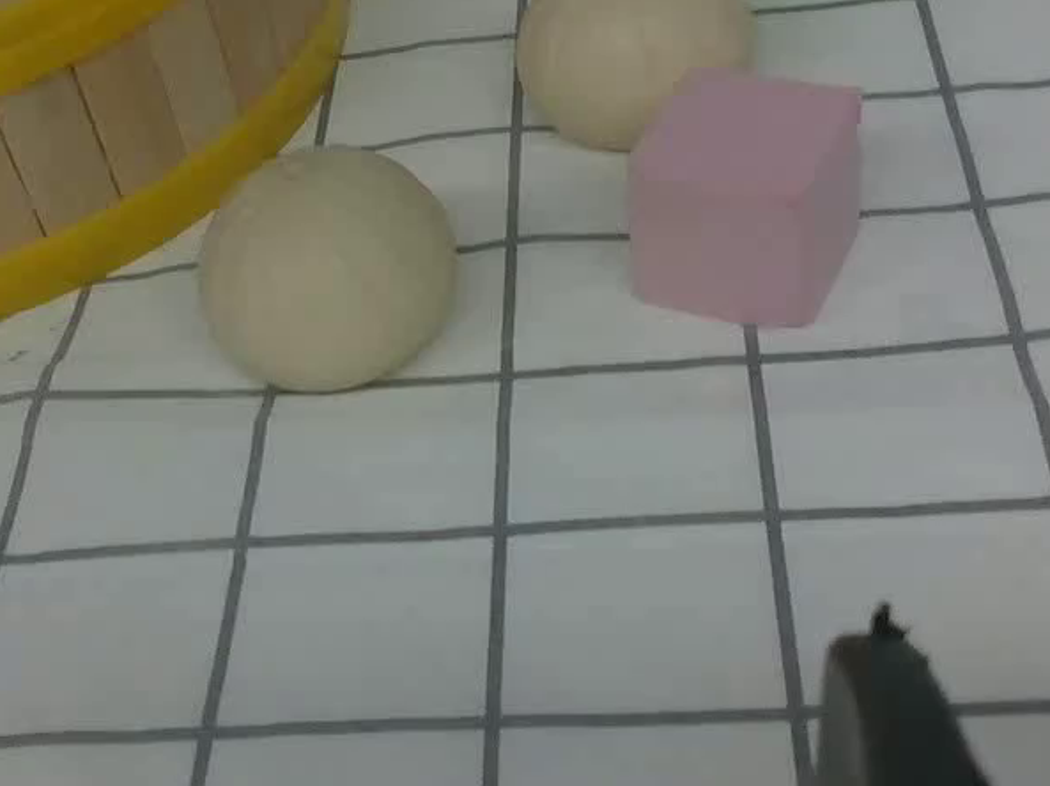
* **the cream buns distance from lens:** 312 mm.
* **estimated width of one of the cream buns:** 53 mm.
